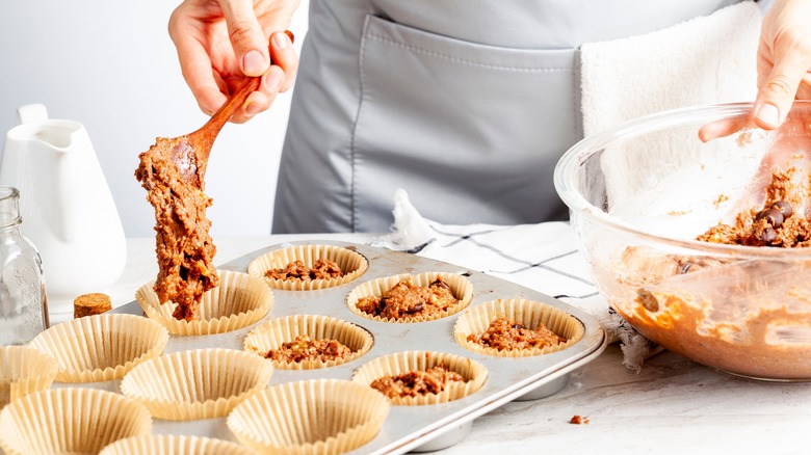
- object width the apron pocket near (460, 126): 5.7 inches
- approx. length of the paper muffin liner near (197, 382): 2.9 inches
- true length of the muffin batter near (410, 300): 2.0 inches
